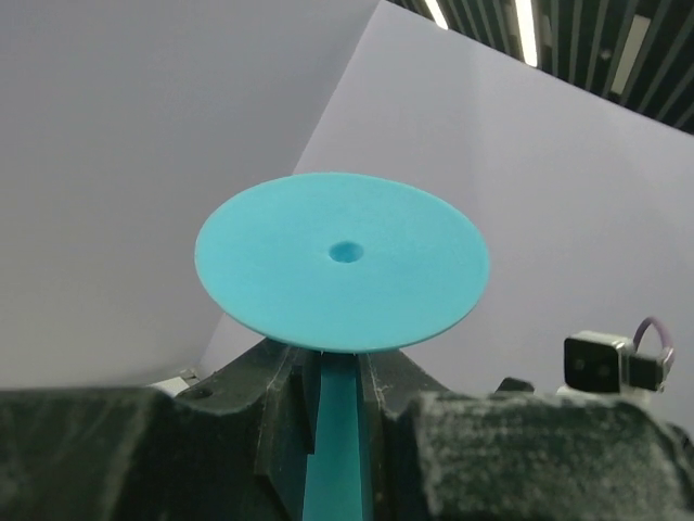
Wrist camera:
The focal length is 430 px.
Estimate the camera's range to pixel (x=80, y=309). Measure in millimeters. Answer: 701 mm.
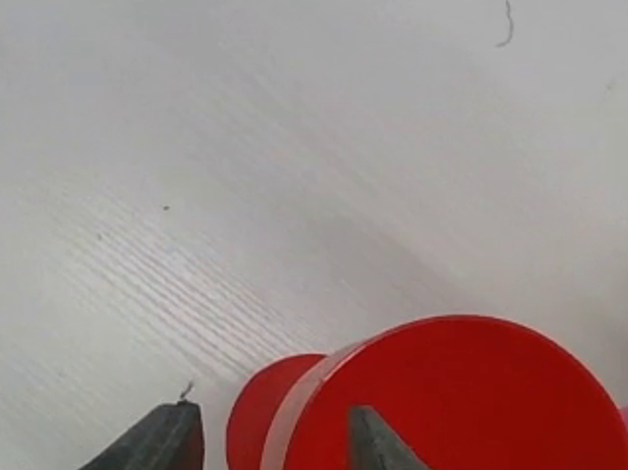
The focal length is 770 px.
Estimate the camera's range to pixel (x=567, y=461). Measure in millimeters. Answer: 173 mm.
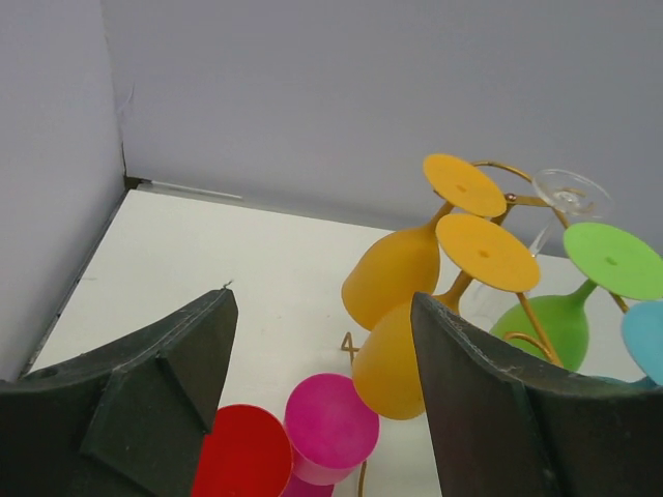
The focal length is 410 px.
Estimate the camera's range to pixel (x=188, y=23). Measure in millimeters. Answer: 571 mm.
